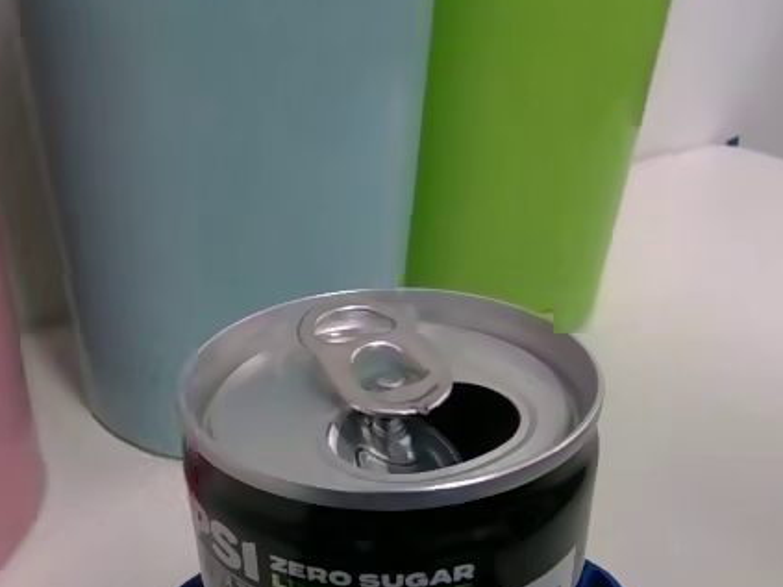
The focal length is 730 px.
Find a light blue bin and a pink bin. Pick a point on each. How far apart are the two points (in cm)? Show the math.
Light blue bin: at (219, 80), depth ≈ 22.6 cm
Pink bin: at (2, 474), depth ≈ 24.5 cm
Offset across the image ≈ 14.9 cm
Depth offset = 24.5 − 22.6 = 1.9 cm
Straight-line distance = √(offset across the image² + depth offset²) = √(14.9² + 1.9²) = 15.0 cm
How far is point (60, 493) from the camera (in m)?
0.29
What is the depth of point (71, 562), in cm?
25.9
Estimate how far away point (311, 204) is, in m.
0.26
